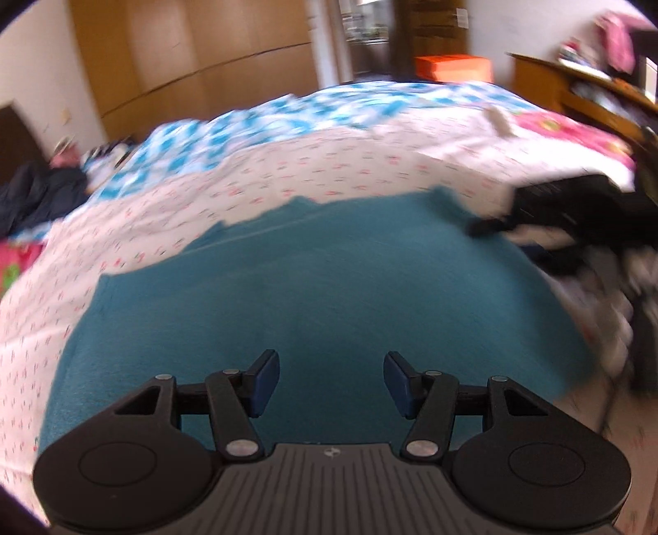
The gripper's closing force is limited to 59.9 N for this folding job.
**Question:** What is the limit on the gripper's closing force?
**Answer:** The closing force is limited to 59.9 N.

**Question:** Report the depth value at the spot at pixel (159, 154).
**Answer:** 792 mm

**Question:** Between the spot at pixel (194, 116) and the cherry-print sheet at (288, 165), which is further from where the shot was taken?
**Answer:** The spot at pixel (194, 116)

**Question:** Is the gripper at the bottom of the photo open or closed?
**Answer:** It is open.

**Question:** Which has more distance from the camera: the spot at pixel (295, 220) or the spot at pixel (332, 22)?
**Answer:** The spot at pixel (332, 22)

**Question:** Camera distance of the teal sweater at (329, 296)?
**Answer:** 248 mm

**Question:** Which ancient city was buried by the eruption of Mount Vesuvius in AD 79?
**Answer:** Pompeii was buried by the eruption of Mount Vesuvius in AD 79.

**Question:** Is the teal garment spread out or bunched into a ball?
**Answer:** Spread out

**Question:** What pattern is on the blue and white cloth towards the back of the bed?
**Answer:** It has a blue and white checked pattern.

